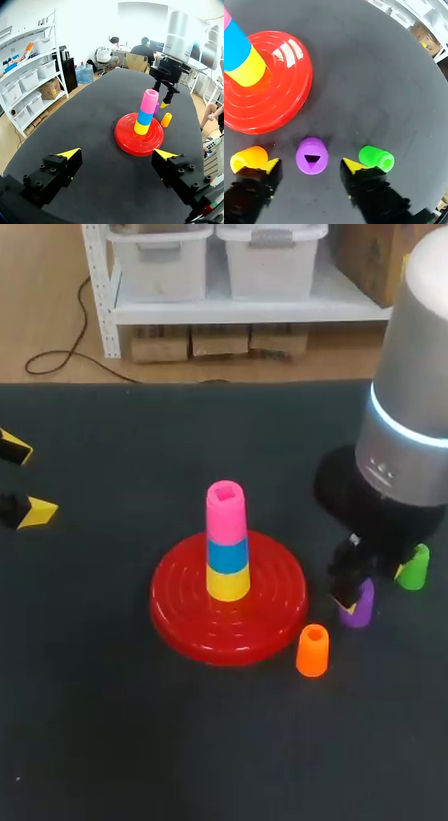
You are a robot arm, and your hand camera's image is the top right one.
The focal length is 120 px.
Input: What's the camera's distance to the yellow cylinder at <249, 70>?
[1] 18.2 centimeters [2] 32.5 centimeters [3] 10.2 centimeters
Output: 3
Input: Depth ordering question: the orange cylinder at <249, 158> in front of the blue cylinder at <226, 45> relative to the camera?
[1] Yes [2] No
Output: 2
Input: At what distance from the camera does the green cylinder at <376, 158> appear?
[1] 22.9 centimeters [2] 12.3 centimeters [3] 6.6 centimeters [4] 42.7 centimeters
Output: 2
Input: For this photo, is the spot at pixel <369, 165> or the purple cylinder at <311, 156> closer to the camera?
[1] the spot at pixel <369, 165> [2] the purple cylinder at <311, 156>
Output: 2
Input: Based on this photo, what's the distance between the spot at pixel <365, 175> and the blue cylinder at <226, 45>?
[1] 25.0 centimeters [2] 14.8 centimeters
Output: 2
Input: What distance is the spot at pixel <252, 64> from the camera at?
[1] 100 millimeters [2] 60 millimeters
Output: 1
